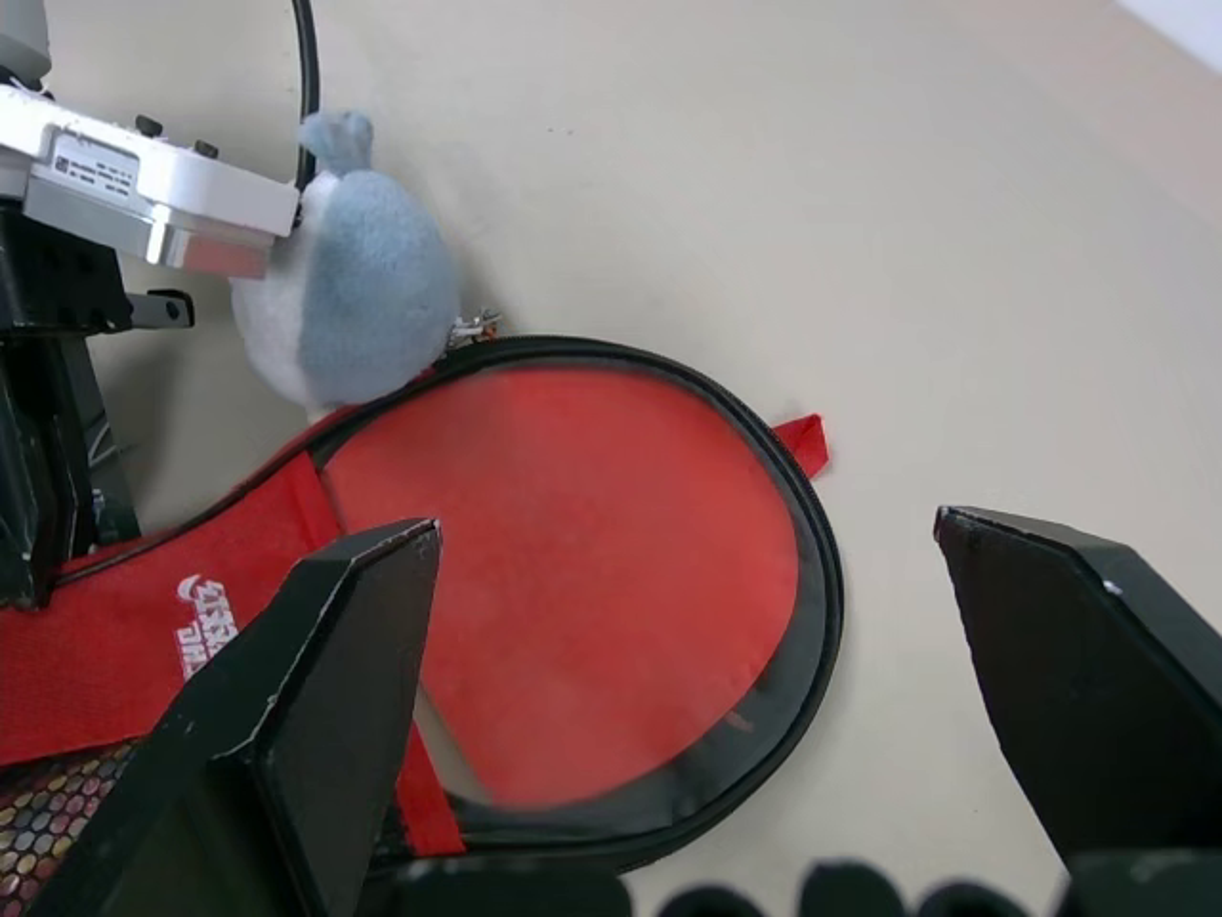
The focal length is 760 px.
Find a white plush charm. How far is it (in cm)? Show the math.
Position in the image: (350, 316)
Edge pixels: (239, 326), (422, 208)
Apparent size = sqrt((422 - 239)^2 + (326 - 208)^2) = 218 px
Real size: about 6.9 cm
Depth = focal length * real size / apparent size = 760 * 6.9 / 218 = 24.1 cm
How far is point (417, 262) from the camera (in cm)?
23.8
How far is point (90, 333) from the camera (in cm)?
20.5
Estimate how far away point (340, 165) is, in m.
0.229
